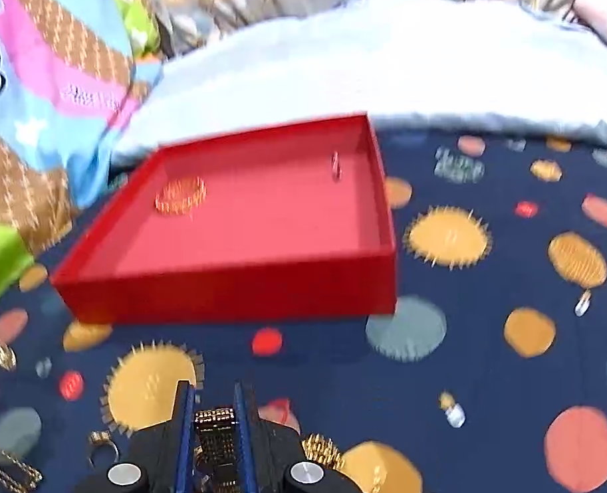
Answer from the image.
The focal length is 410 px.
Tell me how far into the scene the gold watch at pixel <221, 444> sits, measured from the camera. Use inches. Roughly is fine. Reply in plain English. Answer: The gold watch at pixel <221, 444> has a depth from the camera of 4 in.
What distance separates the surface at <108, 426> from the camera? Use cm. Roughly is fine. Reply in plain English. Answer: Looking through the camera, the surface at <108, 426> is about 21 cm away.
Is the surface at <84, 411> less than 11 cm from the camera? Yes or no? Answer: No
